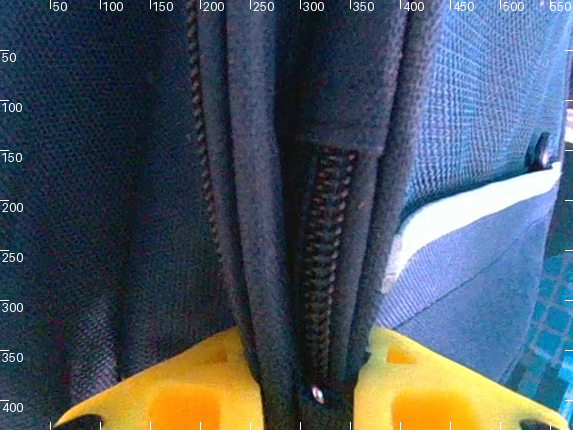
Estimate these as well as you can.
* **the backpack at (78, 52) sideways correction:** Left: 4.0 centimeters.
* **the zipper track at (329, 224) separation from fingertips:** 3.5 centimeters.
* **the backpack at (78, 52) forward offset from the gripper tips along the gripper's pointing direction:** 1.9 centimeters.
